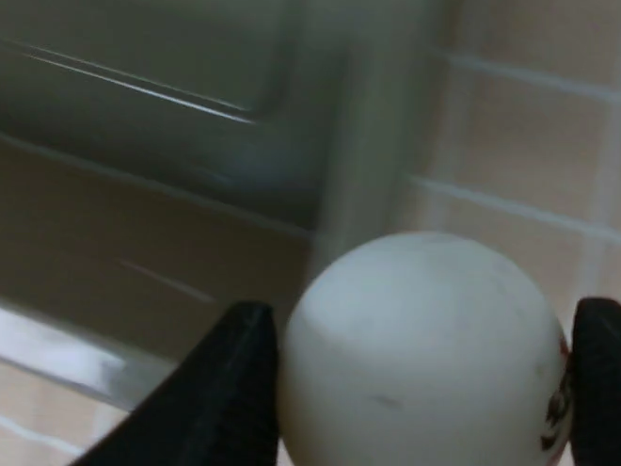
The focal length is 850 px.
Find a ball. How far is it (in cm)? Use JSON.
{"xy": [424, 354], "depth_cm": 9.9}
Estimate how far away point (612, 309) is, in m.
0.110
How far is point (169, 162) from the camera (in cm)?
28.0
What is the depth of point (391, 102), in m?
0.264
